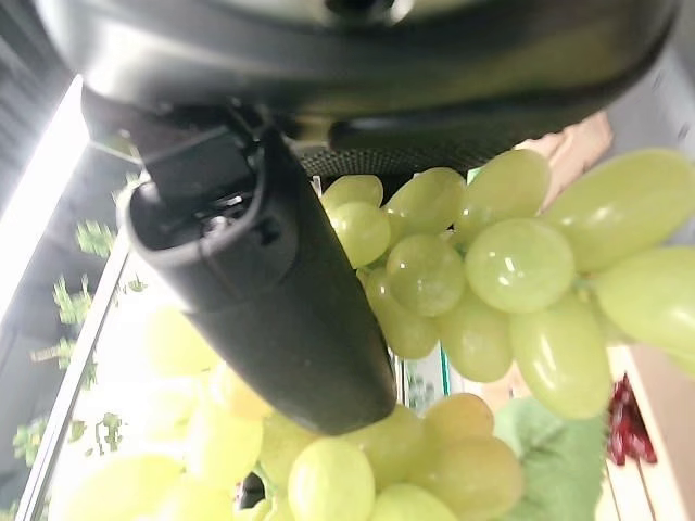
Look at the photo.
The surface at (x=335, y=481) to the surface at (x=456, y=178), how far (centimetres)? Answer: roughly 9.2cm
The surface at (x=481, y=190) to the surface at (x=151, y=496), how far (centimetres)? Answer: roughly 12.2cm
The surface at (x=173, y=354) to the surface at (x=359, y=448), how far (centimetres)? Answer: roughly 5.7cm
